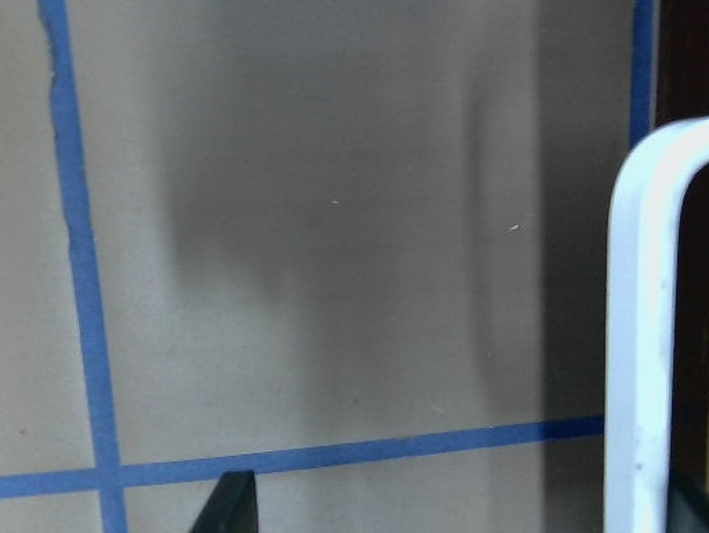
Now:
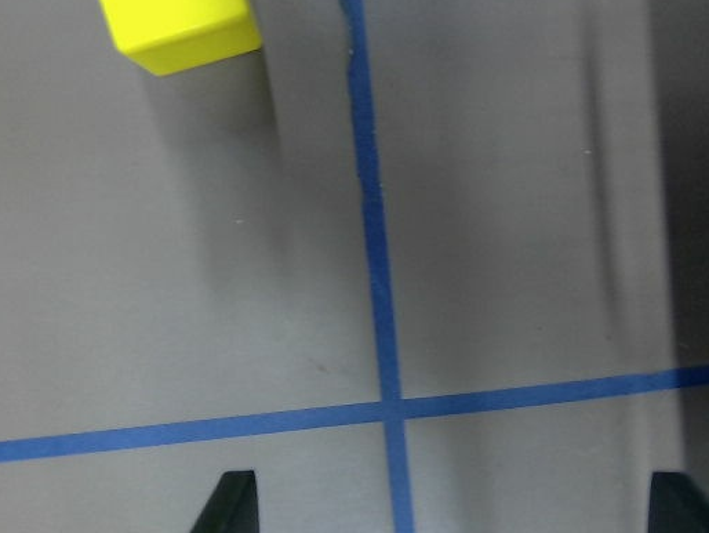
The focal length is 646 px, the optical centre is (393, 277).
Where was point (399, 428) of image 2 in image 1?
[117, 497]
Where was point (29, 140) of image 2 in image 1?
out of view
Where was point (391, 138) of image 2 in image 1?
[103, 176]
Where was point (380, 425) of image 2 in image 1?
[93, 494]
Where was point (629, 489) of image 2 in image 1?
out of view
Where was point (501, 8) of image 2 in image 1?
[235, 38]
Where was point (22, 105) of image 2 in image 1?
out of view
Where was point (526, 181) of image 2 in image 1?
[264, 232]
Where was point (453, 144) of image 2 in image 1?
[178, 187]
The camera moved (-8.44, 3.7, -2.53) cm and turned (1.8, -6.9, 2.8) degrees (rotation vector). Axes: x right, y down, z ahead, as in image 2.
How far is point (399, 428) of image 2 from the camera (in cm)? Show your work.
Same point in image 1: (117, 497)
Lens distortion: small
Corrected for the turn = (117, 497) rotated by (-1.8, 6.9, -2.8) degrees = (213, 521)
Disparity in x = 213 - 399 = -186 px
Pixels from centre = 213 - 393 = -180 px
Depth = (focal length · move right - pixels from centre · move ahead) / disparity = (646 · (-8.44) - (-180) · (-2.53)) / (-186) = (-5452.24 - 455.4) / (-186) = -5907.64 / (-186) = 31.8 cm
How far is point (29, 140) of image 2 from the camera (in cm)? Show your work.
Same point in image 1: out of view, so can't triangulate
Estimated depth ≈ 28.5 cm
